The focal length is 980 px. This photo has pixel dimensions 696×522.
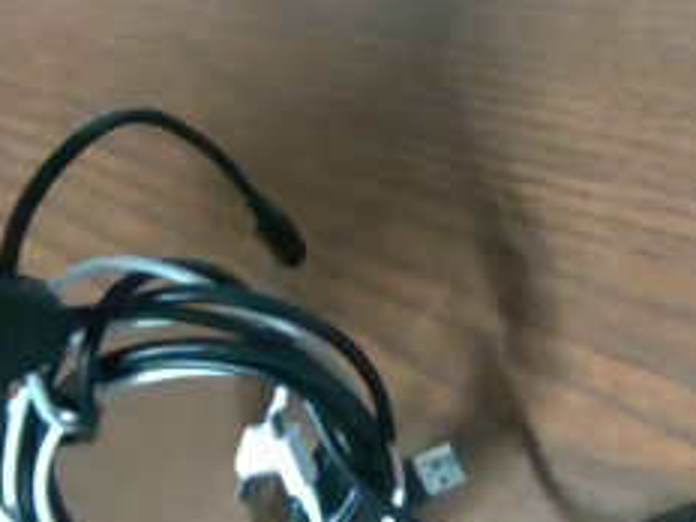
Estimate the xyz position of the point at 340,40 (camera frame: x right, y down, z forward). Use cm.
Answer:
(-0.1, -8.5, 39.2)

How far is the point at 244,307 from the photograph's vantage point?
249 millimetres

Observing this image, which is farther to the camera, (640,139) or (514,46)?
(514,46)

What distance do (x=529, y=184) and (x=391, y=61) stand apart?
0.267 ft

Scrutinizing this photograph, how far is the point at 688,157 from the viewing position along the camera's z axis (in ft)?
0.99

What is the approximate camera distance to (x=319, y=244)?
0.36 metres

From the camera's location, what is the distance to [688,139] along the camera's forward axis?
305 mm

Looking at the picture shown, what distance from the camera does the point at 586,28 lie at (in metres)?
0.34

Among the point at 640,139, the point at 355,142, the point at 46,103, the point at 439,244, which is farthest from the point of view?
the point at 46,103

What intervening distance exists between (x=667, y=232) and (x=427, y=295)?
84mm

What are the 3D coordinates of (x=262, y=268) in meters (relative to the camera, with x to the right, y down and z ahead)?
(-0.030, 0.003, 0.371)

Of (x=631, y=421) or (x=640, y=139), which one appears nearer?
(x=631, y=421)

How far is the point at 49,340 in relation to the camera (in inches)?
8.66

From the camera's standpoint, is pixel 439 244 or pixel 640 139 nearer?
pixel 640 139

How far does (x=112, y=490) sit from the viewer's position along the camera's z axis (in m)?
0.37

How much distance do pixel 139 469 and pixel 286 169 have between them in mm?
125

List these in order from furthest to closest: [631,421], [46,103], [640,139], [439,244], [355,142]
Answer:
[46,103] → [355,142] → [439,244] → [640,139] → [631,421]

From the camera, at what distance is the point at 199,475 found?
35.4cm

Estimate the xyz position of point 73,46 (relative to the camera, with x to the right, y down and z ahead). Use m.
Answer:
(-0.121, -0.096, 0.469)

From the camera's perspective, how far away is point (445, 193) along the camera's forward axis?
34.4cm

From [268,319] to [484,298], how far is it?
9.5cm

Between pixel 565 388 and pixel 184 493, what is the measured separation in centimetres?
14.5
